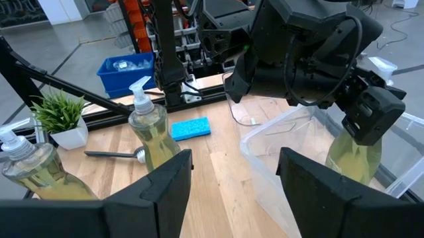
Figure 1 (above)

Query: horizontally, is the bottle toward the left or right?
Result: left
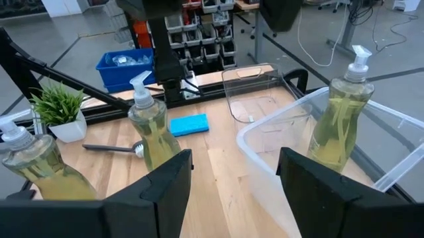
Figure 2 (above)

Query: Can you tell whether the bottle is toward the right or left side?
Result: left
